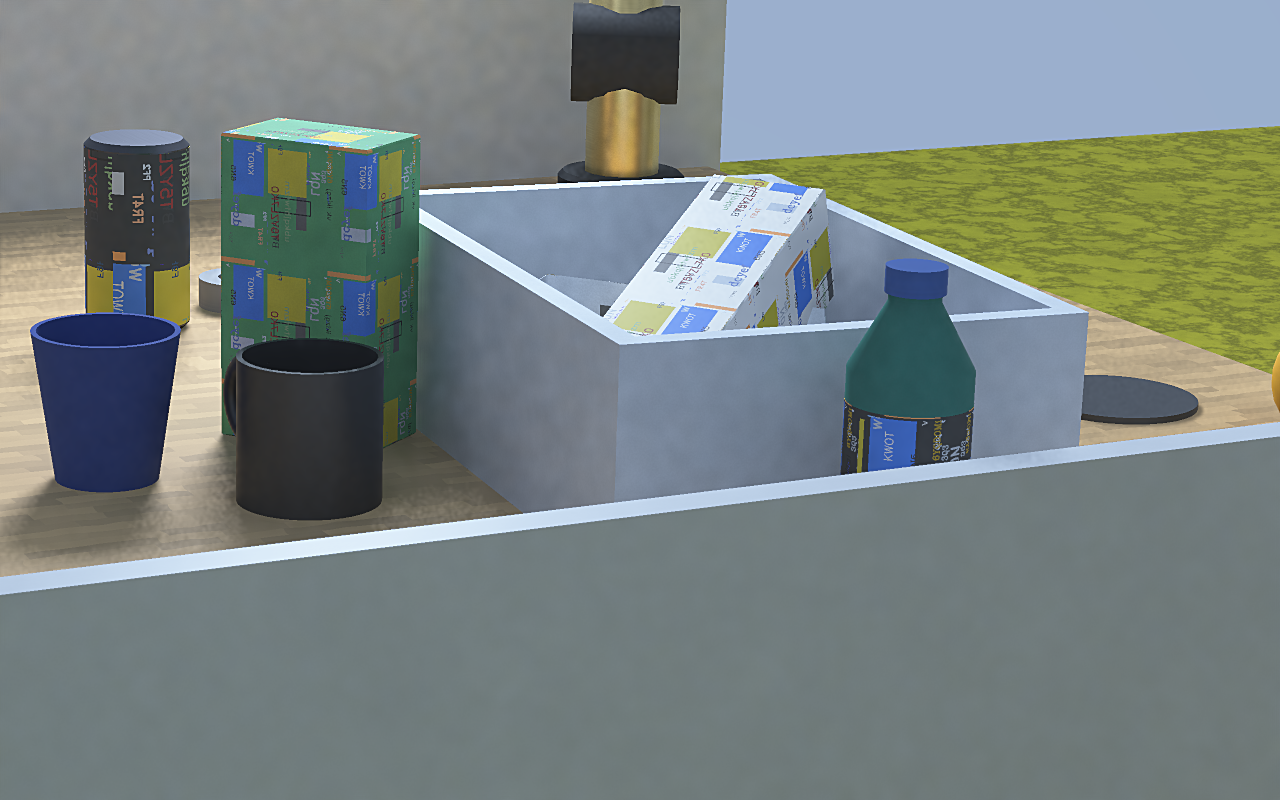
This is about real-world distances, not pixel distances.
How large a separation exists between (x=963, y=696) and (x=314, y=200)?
51.1cm

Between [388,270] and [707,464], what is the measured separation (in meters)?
0.273

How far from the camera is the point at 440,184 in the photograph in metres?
2.471

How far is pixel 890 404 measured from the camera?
1.458 metres

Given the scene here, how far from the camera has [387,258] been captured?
170.3 centimetres

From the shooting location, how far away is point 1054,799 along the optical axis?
1.409 metres

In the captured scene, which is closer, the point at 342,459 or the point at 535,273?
the point at 342,459

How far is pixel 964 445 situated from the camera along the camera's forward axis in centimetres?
147.5

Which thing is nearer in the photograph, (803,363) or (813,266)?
(803,363)

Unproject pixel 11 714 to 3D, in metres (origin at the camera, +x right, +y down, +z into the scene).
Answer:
(-0.234, 0.117, 1.156)

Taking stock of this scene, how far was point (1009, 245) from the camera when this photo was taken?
249.75 inches

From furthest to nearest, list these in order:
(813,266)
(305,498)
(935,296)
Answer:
(813,266) → (305,498) → (935,296)

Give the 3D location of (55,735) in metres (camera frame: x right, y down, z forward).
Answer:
(-0.220, 0.126, 1.167)

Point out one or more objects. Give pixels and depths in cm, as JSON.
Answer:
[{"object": "cup", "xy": [106, 396], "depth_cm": 161.0}, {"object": "mug", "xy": [307, 427], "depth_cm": 158.3}]

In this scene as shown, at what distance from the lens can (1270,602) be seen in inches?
56.76

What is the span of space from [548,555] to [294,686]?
11.7cm

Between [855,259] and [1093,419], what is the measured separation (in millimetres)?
178

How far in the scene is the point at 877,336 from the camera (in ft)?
4.813
